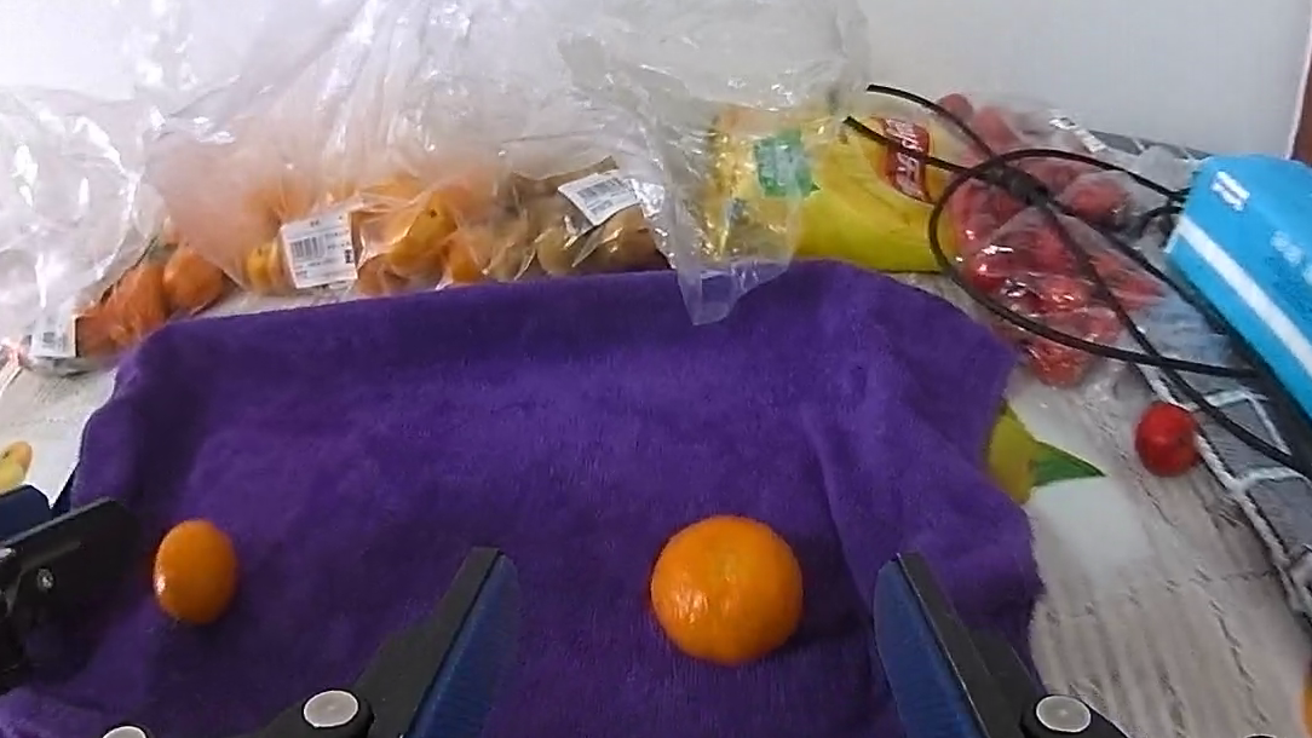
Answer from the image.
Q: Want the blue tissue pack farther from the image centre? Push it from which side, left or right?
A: Left.
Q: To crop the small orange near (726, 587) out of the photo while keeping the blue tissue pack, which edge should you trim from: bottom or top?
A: Bottom.
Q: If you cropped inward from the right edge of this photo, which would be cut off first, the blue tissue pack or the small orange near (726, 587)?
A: The blue tissue pack.
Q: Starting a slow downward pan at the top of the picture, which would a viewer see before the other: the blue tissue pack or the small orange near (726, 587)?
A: The blue tissue pack.
